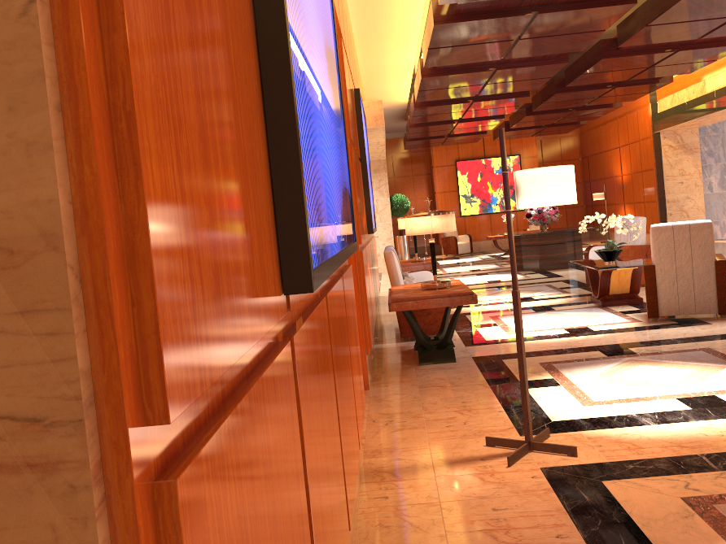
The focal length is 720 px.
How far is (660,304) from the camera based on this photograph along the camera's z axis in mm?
7043

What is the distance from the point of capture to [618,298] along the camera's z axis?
8447 mm

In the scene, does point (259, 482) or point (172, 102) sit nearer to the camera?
point (172, 102)

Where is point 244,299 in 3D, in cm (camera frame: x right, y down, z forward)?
(-17, 4, 101)

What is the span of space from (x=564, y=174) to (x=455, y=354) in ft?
10.5

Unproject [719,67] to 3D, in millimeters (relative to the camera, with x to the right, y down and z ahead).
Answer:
(6948, -4001, 13936)

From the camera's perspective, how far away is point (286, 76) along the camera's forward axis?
4.33ft

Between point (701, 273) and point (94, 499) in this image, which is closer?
point (94, 499)

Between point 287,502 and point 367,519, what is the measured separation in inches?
78.6

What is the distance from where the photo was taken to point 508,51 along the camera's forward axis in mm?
9424

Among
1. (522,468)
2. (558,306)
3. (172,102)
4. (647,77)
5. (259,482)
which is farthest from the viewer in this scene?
(647,77)

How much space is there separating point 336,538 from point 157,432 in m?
1.32

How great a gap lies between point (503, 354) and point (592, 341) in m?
0.86

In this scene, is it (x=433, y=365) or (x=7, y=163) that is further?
(x=433, y=365)

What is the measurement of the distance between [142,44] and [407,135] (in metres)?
17.6

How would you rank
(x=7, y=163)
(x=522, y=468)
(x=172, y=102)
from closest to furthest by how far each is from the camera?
(x=7, y=163), (x=172, y=102), (x=522, y=468)

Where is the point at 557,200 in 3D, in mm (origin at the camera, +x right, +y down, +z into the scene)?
(946, -349, 3501)

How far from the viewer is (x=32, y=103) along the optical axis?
565 mm

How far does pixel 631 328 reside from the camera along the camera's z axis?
6847 mm

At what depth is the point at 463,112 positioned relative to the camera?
14793 mm

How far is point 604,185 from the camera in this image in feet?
66.4

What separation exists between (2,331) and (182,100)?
322 mm

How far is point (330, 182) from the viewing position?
2109 millimetres
